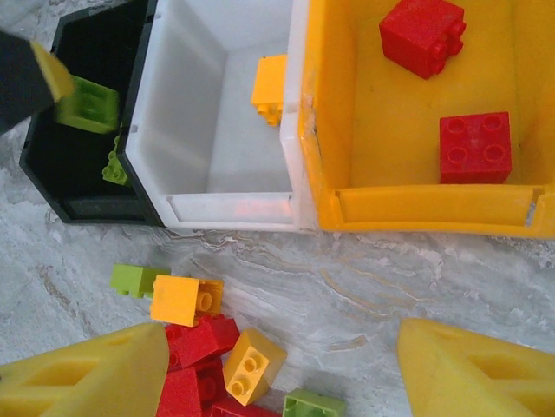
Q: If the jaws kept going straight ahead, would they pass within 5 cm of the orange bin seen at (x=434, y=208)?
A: no
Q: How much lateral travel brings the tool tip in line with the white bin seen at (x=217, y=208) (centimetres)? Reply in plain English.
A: Roughly 4.2 cm left.
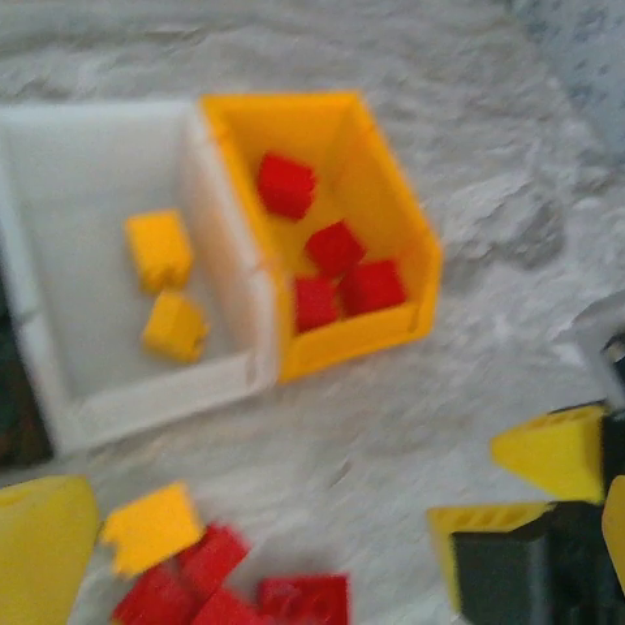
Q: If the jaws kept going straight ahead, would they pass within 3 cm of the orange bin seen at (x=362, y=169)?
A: yes
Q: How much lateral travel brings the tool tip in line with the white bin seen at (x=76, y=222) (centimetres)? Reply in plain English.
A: Roughly 18.0 cm left.
